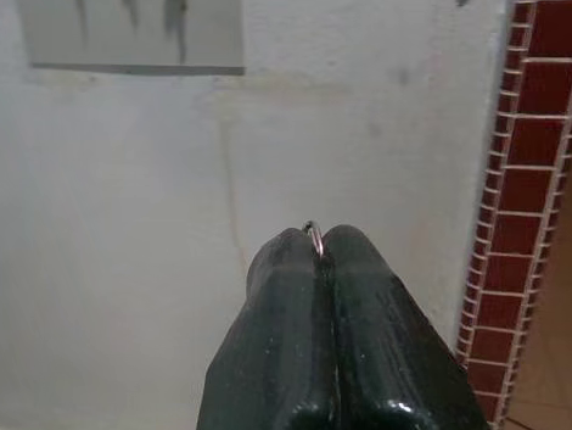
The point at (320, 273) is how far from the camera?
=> 79 mm
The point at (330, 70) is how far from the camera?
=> 536 mm
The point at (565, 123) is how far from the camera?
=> 440 mm
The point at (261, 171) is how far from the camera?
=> 614 mm
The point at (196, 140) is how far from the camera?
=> 622 mm
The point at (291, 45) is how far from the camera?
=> 537 mm
